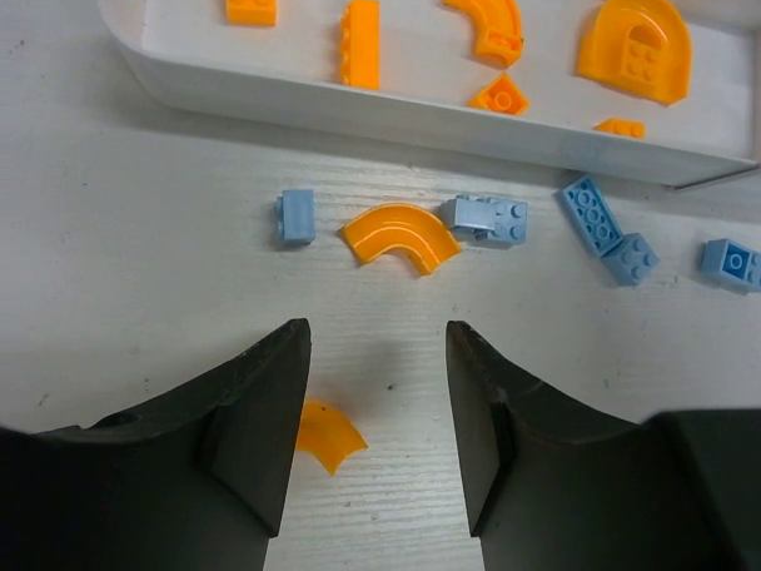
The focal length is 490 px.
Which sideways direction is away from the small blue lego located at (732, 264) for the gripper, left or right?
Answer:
Left.
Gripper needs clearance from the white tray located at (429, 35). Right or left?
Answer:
Left.
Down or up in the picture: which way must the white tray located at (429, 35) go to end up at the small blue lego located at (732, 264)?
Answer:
Down.
